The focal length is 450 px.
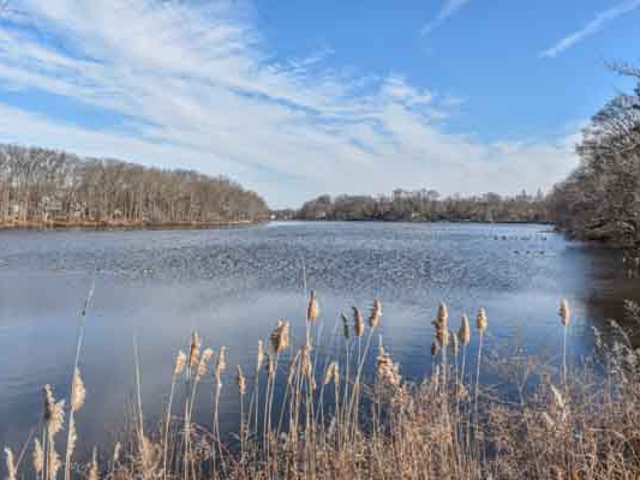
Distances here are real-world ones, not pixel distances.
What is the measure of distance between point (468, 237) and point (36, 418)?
2260 inches

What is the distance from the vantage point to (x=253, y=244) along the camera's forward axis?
138 feet

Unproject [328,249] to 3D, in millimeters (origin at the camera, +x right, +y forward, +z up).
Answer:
(693, 36744, -738)

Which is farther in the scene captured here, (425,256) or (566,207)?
(566,207)

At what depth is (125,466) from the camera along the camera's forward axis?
4.43 metres

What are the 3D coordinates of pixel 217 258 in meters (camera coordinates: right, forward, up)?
(-6.34, 28.37, -1.16)

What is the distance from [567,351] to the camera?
9661mm

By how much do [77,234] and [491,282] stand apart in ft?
149

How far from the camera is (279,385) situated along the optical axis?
7701 millimetres

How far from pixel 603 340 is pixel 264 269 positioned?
617 inches

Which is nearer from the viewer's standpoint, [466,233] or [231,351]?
[231,351]

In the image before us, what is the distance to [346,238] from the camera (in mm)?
53567

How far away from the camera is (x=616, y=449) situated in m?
3.72

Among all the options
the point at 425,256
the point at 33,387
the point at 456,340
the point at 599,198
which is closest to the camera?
the point at 456,340

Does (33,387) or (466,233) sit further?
(466,233)

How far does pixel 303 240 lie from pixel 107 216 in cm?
4622

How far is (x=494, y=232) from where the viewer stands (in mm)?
75230

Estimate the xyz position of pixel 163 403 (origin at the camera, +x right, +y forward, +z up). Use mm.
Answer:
(-2306, 6761, -2426)

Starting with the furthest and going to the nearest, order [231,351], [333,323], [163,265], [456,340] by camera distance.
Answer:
[163,265]
[333,323]
[231,351]
[456,340]

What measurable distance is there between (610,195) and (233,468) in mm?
18175

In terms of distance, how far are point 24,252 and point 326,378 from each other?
104ft

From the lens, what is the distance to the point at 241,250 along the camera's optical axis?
3511 centimetres

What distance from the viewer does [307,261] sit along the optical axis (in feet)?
89.7
